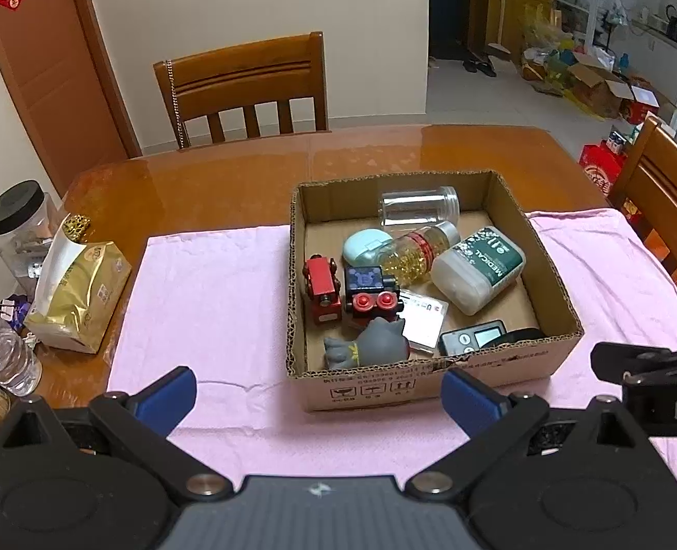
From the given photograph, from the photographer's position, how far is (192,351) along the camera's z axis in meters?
0.376

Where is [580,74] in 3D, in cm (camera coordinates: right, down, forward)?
(197.8, -161.4, 234.0)

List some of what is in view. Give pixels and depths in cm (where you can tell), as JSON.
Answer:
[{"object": "pink cloth", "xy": [215, 304], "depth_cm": 41.4}, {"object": "cardboard box", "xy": [432, 387]}]

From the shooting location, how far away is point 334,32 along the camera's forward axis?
68.61 inches

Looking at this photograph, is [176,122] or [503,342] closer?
[503,342]

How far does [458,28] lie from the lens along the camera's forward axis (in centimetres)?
314.3

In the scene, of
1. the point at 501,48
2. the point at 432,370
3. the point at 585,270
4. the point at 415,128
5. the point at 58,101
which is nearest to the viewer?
the point at 432,370

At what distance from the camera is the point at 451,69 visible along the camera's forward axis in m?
2.916

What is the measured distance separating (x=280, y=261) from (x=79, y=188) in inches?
19.19

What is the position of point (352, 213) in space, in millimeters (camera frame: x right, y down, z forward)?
(18, -76, 474)

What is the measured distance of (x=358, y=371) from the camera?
0.901 feet

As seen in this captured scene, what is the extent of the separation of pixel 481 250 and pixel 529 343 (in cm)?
12.0

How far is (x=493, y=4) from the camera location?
2.689m

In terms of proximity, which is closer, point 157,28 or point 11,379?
point 11,379

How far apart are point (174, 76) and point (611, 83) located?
3070mm

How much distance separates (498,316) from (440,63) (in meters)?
3.400

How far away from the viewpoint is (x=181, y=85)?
743mm

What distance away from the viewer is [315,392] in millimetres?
294
